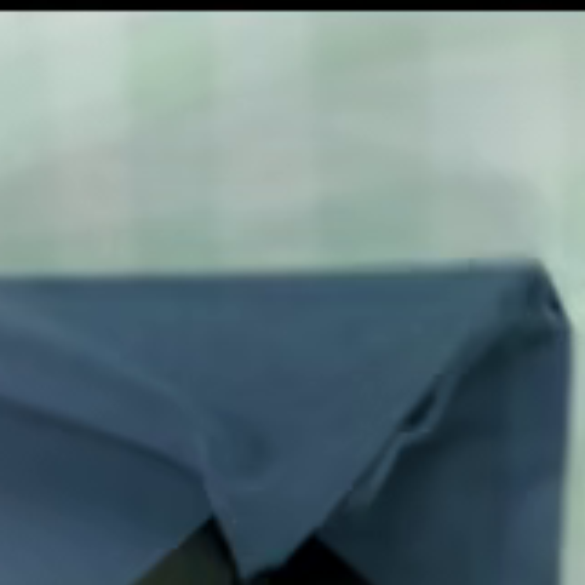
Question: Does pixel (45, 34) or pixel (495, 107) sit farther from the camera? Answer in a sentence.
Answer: For pixel (45, 34) versus pixel (495, 107), the deeper object is pixel (45, 34).

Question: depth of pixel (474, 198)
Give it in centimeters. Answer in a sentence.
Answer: Relative to the camera, pixel (474, 198) sits at a depth of 26.5 centimetres.

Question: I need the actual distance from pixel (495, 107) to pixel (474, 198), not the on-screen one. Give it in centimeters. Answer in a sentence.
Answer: The vector from pixel (495, 107) to pixel (474, 198) has a length of 2.7 centimetres.

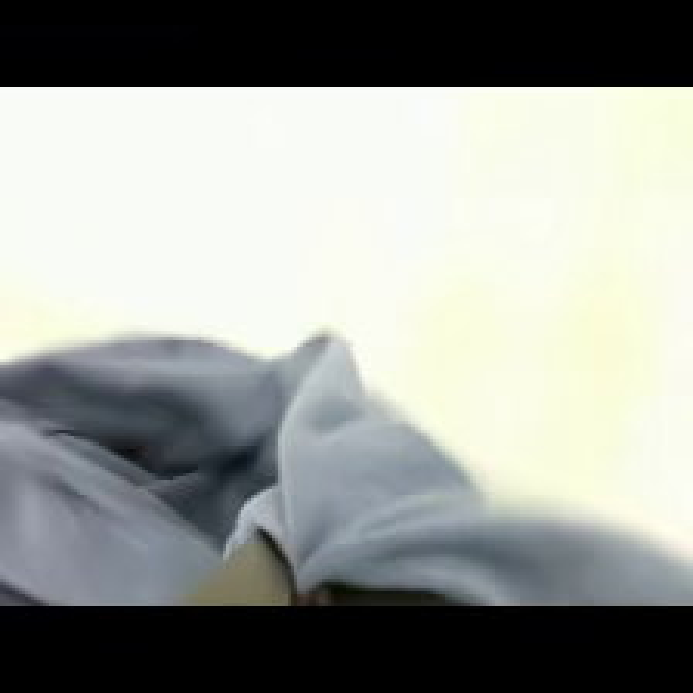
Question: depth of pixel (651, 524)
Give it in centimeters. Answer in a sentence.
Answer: Relative to the camera, pixel (651, 524) sits at a depth of 29.3 centimetres.

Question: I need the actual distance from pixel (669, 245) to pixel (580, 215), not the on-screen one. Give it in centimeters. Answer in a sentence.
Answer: The vector from pixel (669, 245) to pixel (580, 215) has a length of 3.8 centimetres.

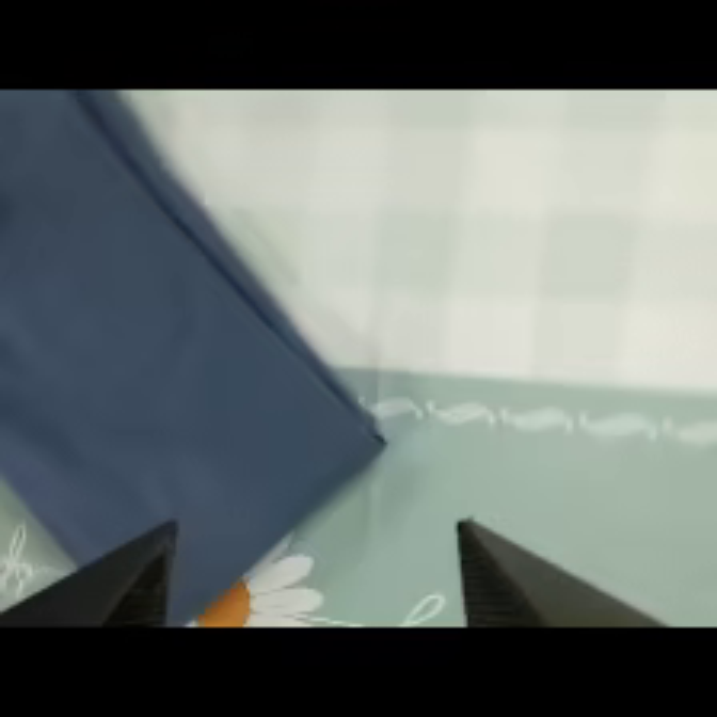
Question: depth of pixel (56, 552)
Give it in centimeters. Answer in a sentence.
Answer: Relative to the camera, pixel (56, 552) sits at a depth of 46.9 centimetres.

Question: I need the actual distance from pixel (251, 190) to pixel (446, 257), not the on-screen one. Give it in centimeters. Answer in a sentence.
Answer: The vector from pixel (251, 190) to pixel (446, 257) has a length of 11.3 centimetres.

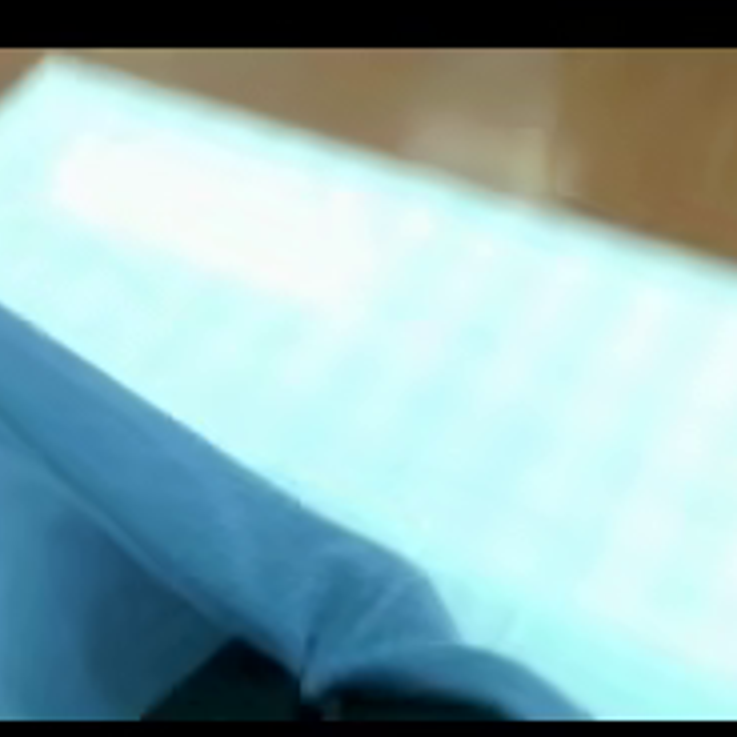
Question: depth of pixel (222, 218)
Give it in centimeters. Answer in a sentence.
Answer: Relative to the camera, pixel (222, 218) sits at a depth of 88.4 centimetres.

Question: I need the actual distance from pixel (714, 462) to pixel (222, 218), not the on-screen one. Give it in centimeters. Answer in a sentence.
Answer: The vector from pixel (714, 462) to pixel (222, 218) has a length of 48.8 centimetres.

